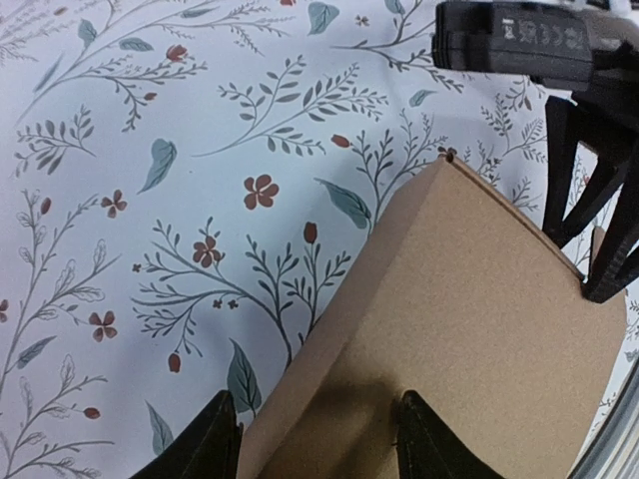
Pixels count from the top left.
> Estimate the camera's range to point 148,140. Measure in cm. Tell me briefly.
It's about 14.4 centimetres away.
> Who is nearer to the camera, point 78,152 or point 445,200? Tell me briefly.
It's point 445,200.
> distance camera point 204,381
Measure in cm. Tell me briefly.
13.0 centimetres, roughly.
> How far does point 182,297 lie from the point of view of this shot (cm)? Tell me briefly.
Looks like 13.5 centimetres.
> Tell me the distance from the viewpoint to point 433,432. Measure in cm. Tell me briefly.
That's 6.8 centimetres.
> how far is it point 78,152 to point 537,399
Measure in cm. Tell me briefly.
approx 23.0 centimetres
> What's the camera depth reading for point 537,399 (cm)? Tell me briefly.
Its depth is about 10.2 centimetres.
